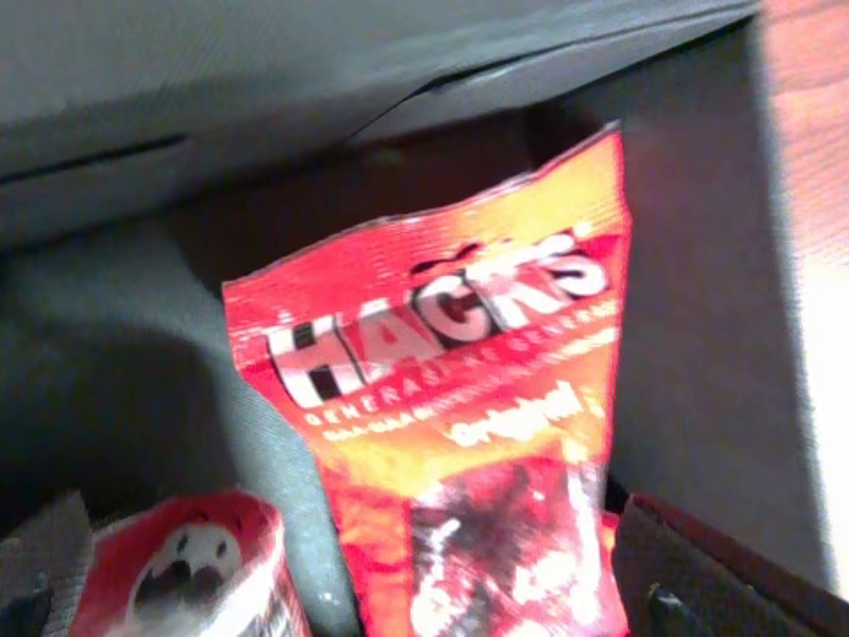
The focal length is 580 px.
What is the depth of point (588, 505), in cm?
15.1
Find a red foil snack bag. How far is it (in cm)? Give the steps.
Position in the image: (423, 335)
Endpoints: (252, 385), (613, 382)
Apparent span = √((613 - 252)² + (385 - 382)²) = 361 px
Actual span ≈ 9.1 cm
Depth = focal length · actual span / apparent span = 580 · 9.1 / 361 = 14.6 cm
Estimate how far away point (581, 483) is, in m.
0.149
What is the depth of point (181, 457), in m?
0.158
